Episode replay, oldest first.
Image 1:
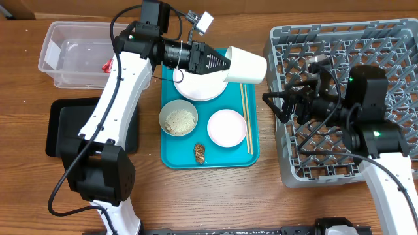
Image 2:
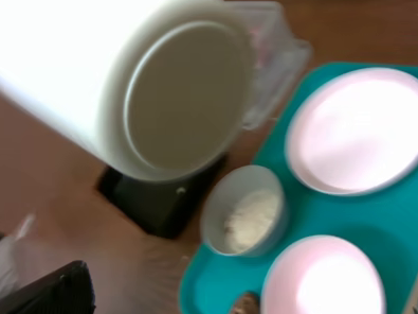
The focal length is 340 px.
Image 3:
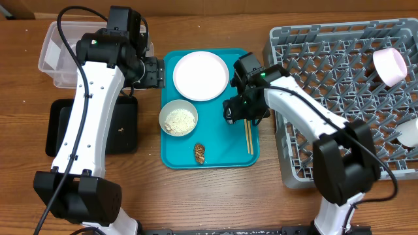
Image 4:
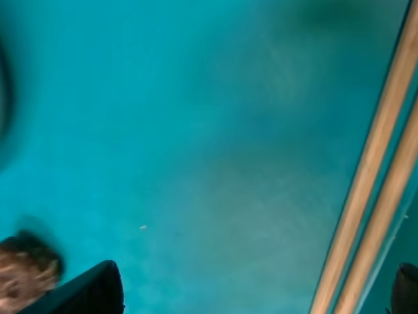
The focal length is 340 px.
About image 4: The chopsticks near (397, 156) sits 0.12 m from the camera.
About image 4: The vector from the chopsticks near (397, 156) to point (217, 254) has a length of 0.09 m.
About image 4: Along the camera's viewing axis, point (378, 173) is 0.12 m out.
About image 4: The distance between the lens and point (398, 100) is 0.11 m.
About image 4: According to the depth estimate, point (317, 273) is 0.15 m from the camera.
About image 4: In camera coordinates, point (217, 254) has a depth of 0.16 m.
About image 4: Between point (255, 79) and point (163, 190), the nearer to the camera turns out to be point (255, 79).
